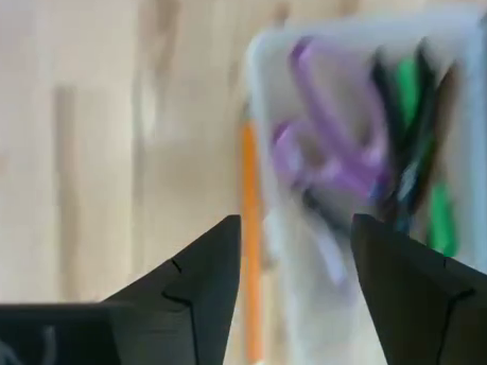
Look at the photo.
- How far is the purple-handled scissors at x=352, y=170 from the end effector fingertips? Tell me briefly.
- My estimate: 0.110 m.
